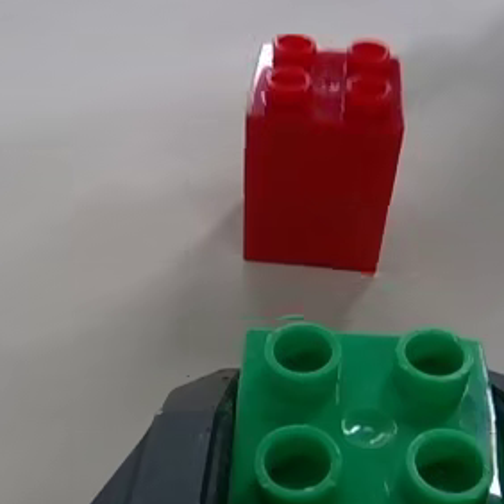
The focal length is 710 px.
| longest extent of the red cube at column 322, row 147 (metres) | 0.05 |
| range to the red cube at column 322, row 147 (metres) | 0.15 |
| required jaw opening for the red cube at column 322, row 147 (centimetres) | 3 |
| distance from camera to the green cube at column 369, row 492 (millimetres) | 75 |
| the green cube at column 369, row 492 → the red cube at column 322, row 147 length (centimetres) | 9 |
